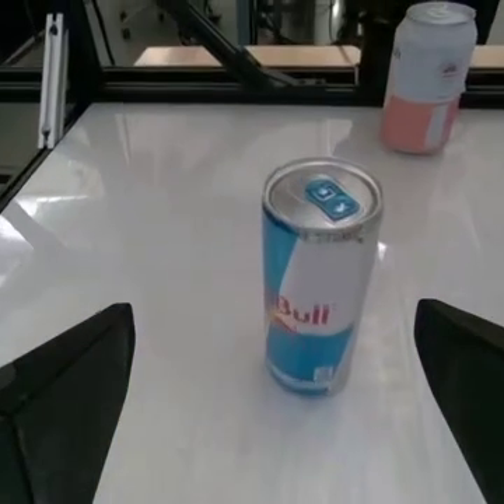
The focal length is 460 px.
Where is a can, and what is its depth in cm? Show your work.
Position in the image: (319, 280)
Opposite edges: (263, 275), (370, 275)
Size in pixels = 370 − 263 = 107 px
Actual size ≈ 4.9 cm
Distance from the camera = focal length × actual size / size in pixels = 460 × 4.9 / 107 = 21.1 cm
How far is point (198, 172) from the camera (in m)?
0.448
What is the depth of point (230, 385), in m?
0.279
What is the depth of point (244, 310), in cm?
32.1
